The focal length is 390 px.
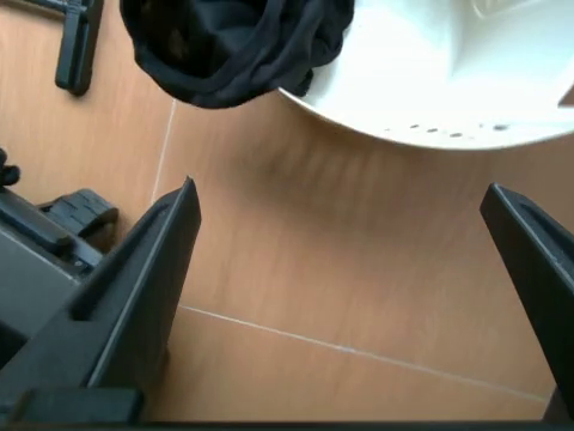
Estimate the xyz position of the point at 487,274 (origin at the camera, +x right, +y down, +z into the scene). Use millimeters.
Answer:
(329, 97, 612)

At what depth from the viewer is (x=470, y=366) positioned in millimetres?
599

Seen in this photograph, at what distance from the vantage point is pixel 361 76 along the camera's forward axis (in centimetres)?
59.8

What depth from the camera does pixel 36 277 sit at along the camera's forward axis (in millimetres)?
417

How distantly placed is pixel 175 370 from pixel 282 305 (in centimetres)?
19.4

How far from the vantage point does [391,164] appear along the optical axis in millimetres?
625

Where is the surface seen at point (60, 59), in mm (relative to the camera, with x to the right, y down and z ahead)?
(-340, -235, 602)

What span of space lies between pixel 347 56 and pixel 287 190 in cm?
22.8

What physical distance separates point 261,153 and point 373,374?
0.392m

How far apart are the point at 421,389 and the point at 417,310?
4.86 inches

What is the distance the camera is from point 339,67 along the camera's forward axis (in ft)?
1.944

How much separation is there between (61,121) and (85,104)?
45 mm

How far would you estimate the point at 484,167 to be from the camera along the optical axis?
0.623 metres

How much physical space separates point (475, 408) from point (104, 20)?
858mm

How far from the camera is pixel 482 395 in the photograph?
595mm

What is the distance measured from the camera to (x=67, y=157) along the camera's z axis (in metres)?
0.622

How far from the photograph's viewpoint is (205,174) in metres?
0.624

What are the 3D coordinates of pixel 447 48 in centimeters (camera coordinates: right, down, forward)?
(25.5, -26.4, 59.3)
